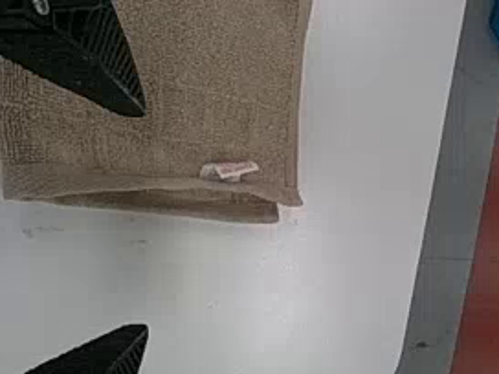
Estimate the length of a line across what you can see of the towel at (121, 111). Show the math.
Actual size ≈ 17.3 cm
Edges: (0, 111), (298, 111)
Size in the image = 298 − 0 = 298 px
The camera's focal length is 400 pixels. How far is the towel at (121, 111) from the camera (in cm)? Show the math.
Depth = focal length × actual size / size in the image = 400 × 17.3 / 298 = 23.2 cm
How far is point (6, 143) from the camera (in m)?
0.192
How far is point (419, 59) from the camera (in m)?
0.357
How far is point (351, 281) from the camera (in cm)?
34.8
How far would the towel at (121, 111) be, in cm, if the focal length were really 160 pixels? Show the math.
Depth = focal length × actual size / size in the image = 160 × 17.3 / 298 = 9.3 cm
